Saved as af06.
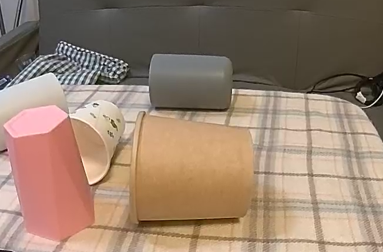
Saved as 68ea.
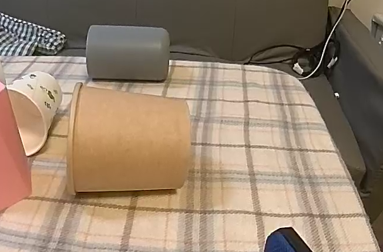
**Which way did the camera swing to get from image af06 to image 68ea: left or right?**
right

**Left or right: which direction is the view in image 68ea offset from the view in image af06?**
right

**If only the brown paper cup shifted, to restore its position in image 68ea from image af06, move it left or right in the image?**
left

